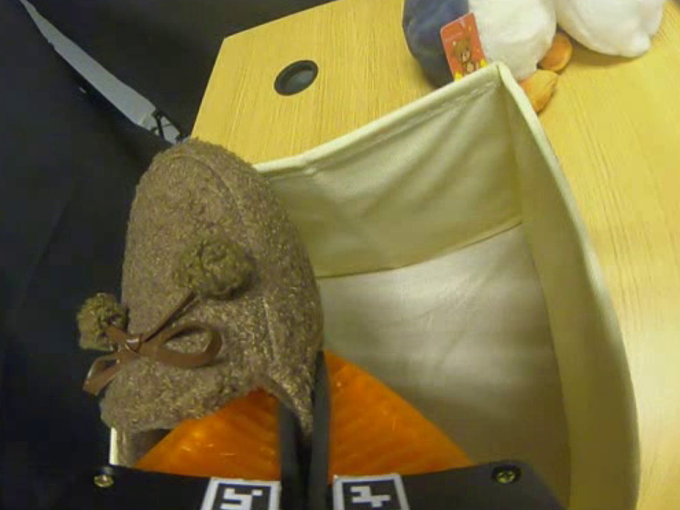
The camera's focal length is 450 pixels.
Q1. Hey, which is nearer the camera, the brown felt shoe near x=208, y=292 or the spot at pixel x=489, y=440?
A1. The brown felt shoe near x=208, y=292

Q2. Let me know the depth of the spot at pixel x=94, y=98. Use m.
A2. 0.706 metres

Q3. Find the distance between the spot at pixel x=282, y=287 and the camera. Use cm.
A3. 13.6 centimetres

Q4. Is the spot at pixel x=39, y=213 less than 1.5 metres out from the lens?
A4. Yes

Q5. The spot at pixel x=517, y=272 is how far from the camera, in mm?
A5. 286 millimetres

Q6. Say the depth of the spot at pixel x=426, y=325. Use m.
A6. 0.301 metres

